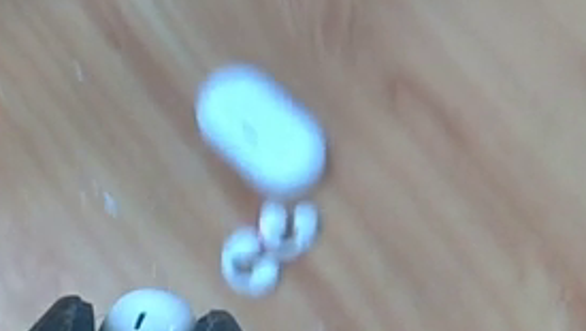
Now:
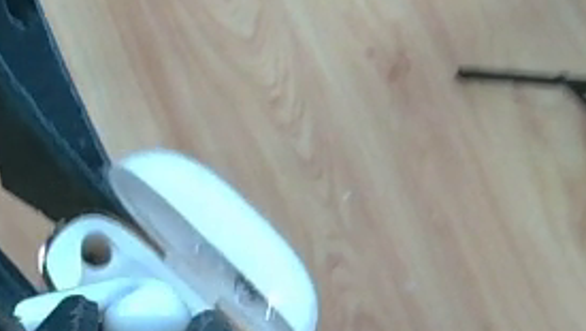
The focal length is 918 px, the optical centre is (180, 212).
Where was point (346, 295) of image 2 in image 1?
out of view
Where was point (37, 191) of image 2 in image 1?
moved
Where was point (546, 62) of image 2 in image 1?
out of view
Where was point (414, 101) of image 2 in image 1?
out of view
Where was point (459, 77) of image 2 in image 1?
out of view
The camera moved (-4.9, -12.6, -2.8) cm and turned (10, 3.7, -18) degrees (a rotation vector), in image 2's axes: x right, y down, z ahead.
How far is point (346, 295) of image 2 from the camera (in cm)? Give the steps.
Match in image 1: out of view, so can't triangulate
Depth ~ 52.9 cm
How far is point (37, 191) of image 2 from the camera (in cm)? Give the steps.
Match in image 1: it moved, so can't triangulate
Depth ~ 21.1 cm
